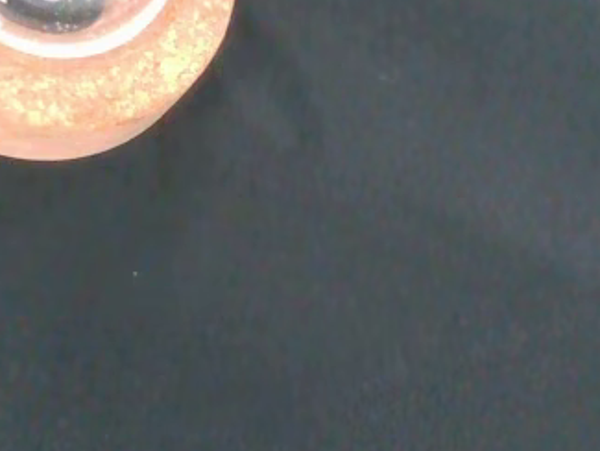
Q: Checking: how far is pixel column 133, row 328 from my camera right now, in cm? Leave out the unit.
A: 25.7
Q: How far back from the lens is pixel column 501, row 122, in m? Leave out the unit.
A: 0.301
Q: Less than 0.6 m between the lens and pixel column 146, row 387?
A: Yes
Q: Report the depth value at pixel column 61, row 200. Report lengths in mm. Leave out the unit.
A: 255
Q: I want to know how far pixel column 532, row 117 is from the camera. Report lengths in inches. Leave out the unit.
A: 12.0
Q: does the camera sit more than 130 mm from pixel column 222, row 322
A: Yes
